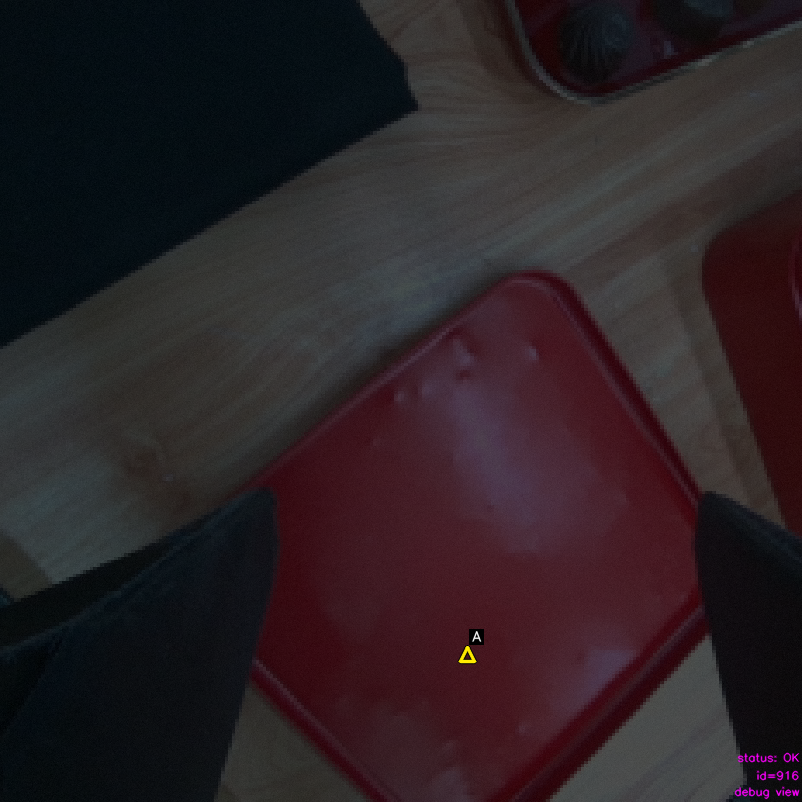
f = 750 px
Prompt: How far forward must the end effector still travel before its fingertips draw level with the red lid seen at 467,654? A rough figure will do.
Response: 4 cm

